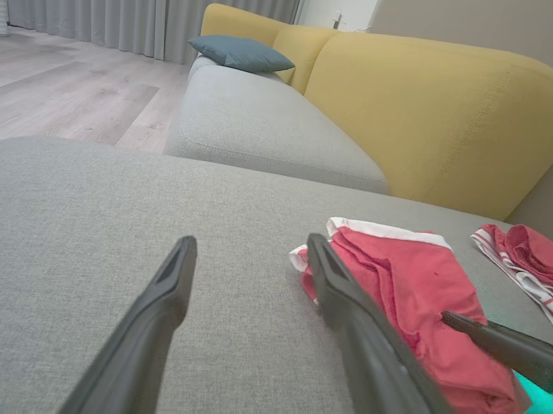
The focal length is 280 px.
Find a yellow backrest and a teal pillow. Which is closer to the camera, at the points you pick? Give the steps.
Yellow backrest: at (458, 112), depth ≈ 60.7 cm
Teal pillow: at (241, 53), depth ≈ 154.6 cm
Compare the depths: 60.7 < 154.6
Closer to the camera: yellow backrest
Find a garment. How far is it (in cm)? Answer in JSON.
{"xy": [550, 272], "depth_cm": 33.2}
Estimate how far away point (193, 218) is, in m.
0.297
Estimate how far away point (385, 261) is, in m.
0.220
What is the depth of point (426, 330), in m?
0.195
